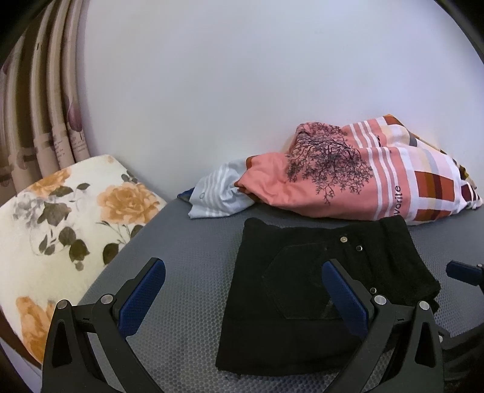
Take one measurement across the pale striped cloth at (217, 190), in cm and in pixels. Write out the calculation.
True span ≈ 11.0 cm
Edge pixels: (213, 170), (223, 217)
Apparent span = √((223 - 213)² + (217 - 170)²) = 48 px
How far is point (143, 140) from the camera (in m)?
0.535
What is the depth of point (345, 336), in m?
0.133
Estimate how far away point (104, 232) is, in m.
0.330
